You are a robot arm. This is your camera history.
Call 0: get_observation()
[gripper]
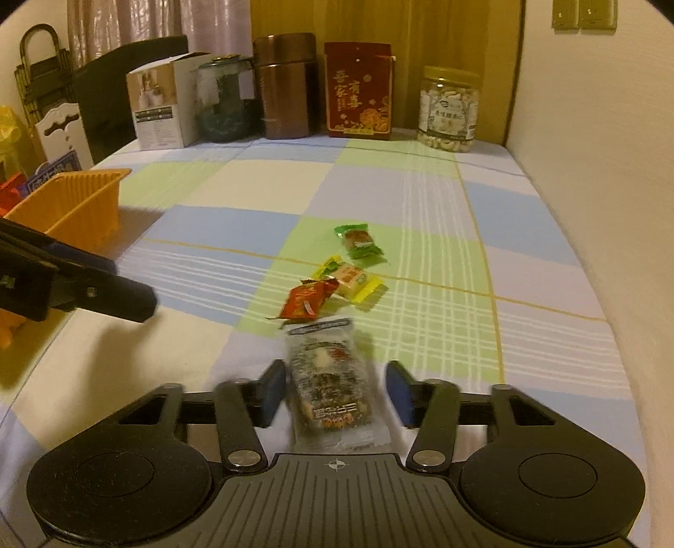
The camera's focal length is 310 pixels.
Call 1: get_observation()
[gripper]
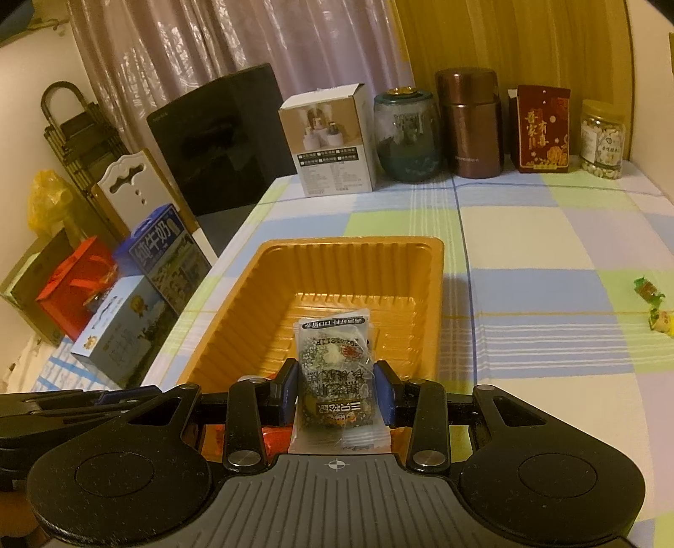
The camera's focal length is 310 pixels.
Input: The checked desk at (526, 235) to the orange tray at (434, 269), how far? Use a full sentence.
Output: The orange tray at (434, 269) lies at a distance from the checked desk at (526, 235) of about 195 mm.
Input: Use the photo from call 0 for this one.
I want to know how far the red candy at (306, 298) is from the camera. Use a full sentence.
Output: The distance between the camera and the red candy at (306, 298) comes out to 200 mm.
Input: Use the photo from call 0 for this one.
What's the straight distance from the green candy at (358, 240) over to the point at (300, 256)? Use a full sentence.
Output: Taking depth into account, the green candy at (358, 240) and the point at (300, 256) are 50 mm apart.
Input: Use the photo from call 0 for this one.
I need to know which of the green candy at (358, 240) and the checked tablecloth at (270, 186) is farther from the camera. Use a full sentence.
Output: Measured from the camera, the farther of the green candy at (358, 240) and the checked tablecloth at (270, 186) is the checked tablecloth.
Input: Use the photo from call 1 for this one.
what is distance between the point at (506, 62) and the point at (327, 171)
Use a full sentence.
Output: The Euclidean distance from the point at (506, 62) to the point at (327, 171) measures 418 mm.
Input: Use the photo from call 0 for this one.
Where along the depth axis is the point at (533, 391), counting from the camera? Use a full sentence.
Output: The camera is separated from the point at (533, 391) by 161 mm.
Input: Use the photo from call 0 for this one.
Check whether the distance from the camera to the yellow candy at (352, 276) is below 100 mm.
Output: No.
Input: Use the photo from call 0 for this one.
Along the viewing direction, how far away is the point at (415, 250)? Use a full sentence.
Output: The image puts the point at (415, 250) at a depth of 264 mm.
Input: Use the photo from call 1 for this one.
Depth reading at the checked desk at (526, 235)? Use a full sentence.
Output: Relative to the camera, the checked desk at (526, 235) sits at a depth of 366 mm.
